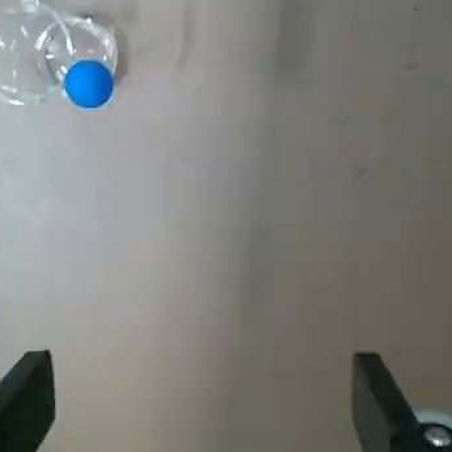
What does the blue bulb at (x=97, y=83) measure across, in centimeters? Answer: roughly 4.0 cm
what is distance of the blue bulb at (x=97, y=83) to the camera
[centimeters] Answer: roughly 42.4 cm
